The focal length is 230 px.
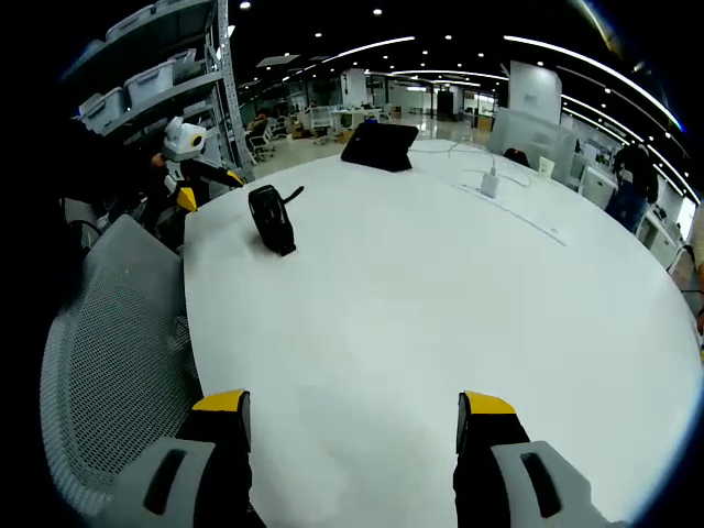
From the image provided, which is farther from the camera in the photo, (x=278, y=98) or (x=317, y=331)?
(x=278, y=98)

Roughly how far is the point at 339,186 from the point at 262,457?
480mm

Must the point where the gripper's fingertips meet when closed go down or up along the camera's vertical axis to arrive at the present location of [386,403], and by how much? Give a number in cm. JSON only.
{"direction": "down", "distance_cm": 4.2}

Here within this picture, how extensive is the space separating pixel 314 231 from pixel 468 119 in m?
5.904

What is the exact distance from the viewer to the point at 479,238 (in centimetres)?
31.7

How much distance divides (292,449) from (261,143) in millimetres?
4914

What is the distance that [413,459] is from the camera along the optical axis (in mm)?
135

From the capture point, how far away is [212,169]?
0.357m

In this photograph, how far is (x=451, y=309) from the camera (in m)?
0.233

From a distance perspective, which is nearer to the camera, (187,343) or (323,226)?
(187,343)

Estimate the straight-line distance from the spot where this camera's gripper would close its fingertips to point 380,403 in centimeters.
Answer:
6.5

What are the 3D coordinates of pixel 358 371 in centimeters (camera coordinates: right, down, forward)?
(0.3, 8.2, 19.5)

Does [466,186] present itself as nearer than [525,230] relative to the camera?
No

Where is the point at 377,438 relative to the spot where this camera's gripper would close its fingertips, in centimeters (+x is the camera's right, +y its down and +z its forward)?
(1.5, 6.4, 2.6)

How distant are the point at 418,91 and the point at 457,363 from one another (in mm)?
6109

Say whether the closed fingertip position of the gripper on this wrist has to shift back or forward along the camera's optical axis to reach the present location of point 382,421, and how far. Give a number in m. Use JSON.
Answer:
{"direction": "forward", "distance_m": 0.035}

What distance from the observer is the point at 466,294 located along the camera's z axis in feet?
0.806

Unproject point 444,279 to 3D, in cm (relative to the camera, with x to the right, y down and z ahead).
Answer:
(10.8, 0.2, 26.4)

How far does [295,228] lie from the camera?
369 millimetres

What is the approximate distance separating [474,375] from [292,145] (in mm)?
4503

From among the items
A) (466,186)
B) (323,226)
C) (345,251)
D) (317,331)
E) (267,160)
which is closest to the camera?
(317,331)

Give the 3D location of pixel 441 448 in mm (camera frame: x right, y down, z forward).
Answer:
(69, 134, 138)

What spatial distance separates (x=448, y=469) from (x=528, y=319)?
184 mm

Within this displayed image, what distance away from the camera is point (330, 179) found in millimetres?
509

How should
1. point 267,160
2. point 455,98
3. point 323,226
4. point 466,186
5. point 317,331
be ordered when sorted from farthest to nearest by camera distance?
point 455,98 → point 267,160 → point 466,186 → point 323,226 → point 317,331

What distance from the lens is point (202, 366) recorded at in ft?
0.654

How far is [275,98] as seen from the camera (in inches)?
158.61
